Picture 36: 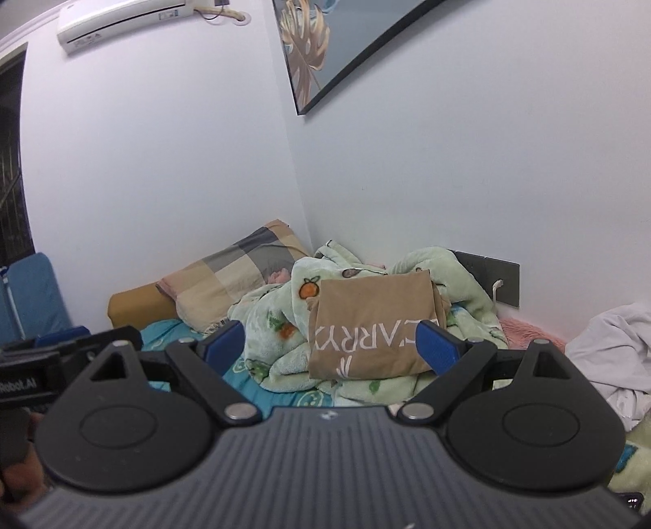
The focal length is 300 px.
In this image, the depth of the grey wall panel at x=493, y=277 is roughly 557 millimetres.
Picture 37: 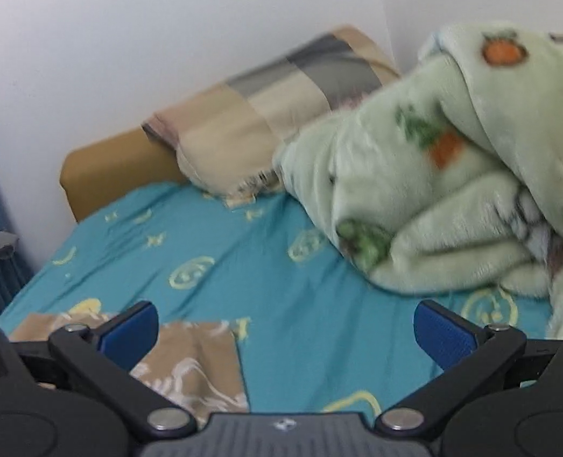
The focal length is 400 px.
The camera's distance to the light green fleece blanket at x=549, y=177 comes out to 277 millimetres.
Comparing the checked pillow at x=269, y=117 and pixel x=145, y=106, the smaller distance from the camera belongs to the checked pillow at x=269, y=117.
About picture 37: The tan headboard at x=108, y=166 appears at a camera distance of 1058 millimetres.
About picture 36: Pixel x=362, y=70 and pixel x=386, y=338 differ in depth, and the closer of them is pixel x=386, y=338.
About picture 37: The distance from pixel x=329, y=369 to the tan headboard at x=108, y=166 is 925 millimetres.
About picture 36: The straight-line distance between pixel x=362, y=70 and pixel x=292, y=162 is 809 millimetres.
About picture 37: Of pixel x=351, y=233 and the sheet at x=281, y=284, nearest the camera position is pixel x=351, y=233.
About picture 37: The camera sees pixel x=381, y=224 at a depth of 441 millimetres.
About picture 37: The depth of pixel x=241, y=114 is 950 millimetres.
